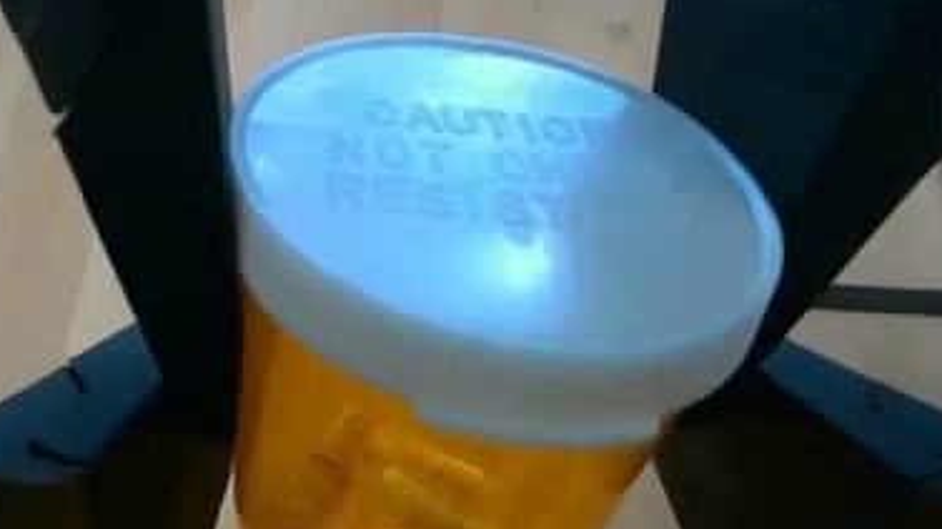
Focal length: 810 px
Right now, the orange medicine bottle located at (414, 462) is 4.4 cm from the gripper tips.
